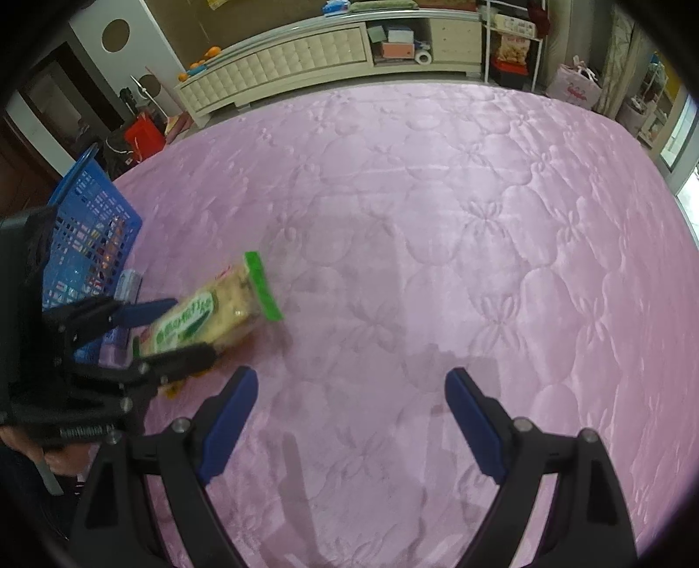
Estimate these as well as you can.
The distance from the camera to the surface at column 277, row 485 is 13 cm.
The distance from the camera to the pink quilted bed cover at pixel column 437, row 226 is 18 cm.
The distance from the camera to the surface at column 496, row 103 is 22 cm.
